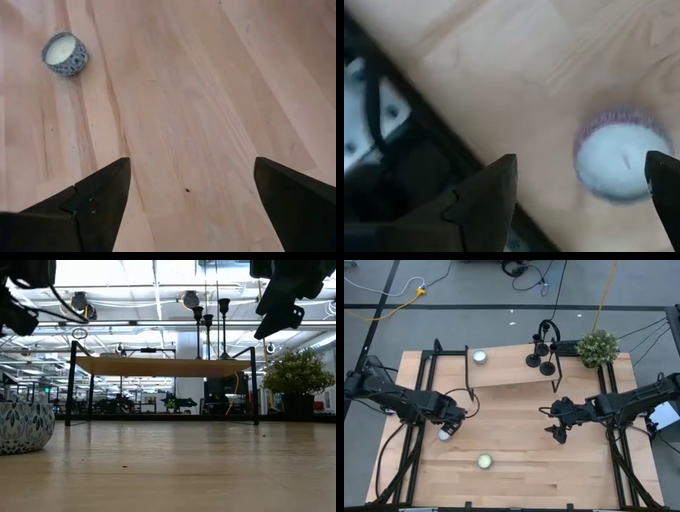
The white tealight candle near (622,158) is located 6.9 centimeters from the end effector's fingertips.
